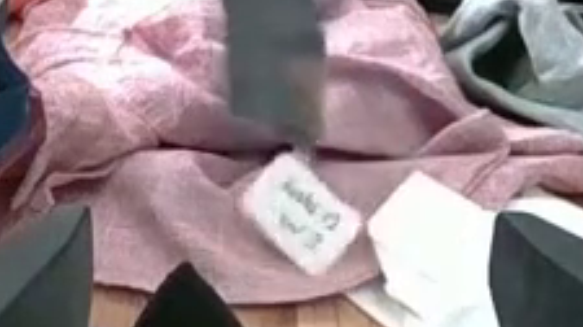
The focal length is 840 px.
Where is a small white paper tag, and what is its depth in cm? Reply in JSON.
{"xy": [296, 211], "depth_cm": 41.9}
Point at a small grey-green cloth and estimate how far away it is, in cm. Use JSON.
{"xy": [527, 58], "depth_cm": 57.0}
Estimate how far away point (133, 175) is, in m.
0.408
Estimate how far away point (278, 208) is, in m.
0.417
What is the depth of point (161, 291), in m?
0.200
